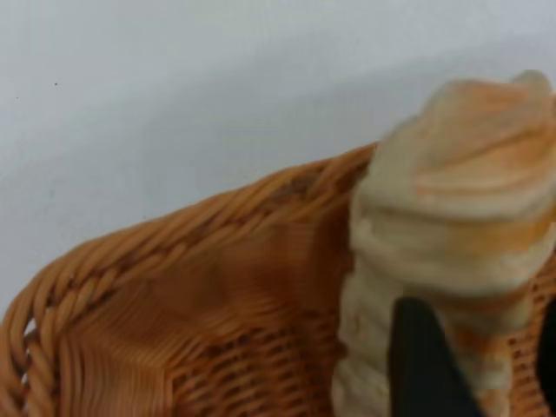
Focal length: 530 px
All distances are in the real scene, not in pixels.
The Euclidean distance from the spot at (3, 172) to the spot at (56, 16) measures 0.069m.
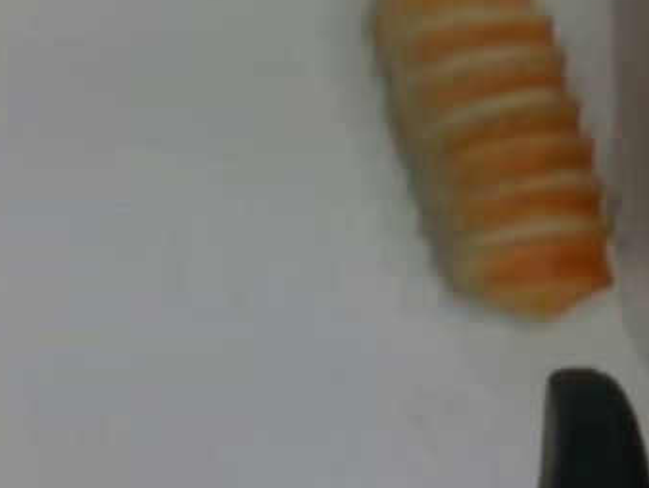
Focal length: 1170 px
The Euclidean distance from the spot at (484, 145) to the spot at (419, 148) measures 0.026m.
